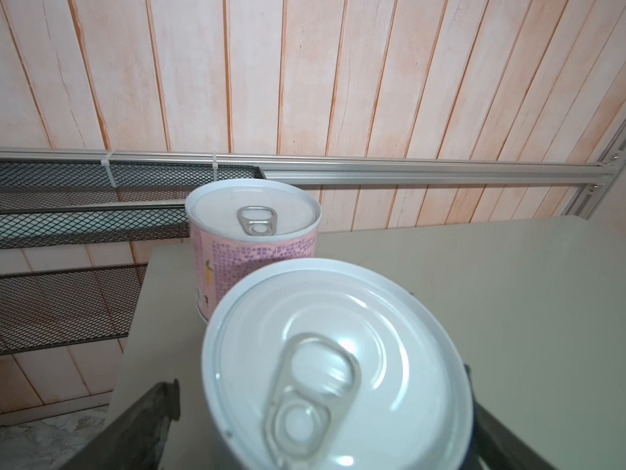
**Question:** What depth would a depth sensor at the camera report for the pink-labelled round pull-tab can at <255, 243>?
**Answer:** 119 mm.

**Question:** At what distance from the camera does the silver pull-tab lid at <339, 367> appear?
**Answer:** 74 mm.

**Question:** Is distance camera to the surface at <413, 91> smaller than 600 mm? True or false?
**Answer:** True.

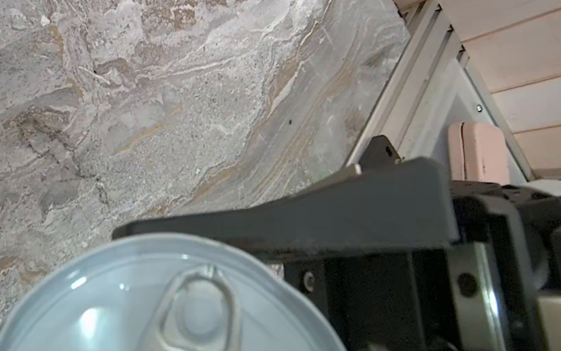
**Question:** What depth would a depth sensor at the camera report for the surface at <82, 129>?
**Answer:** 265 mm.

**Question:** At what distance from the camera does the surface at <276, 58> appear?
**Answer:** 398 mm.

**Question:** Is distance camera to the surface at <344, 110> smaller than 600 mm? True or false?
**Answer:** True.

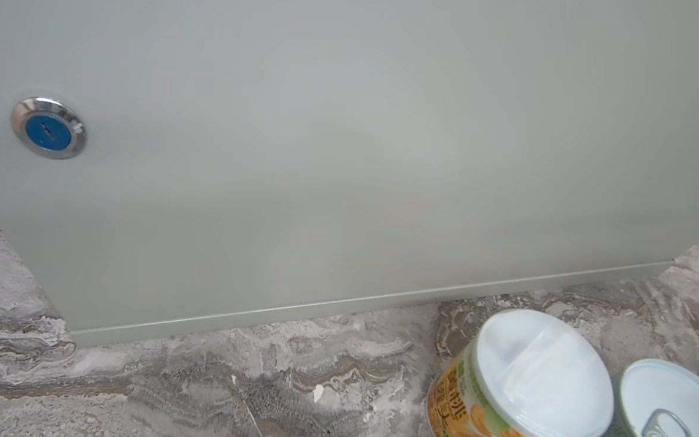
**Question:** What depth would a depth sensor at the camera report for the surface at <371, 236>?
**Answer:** 262 mm.

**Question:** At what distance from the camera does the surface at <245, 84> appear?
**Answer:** 168 mm.

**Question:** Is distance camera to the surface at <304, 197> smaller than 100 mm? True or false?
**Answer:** False.

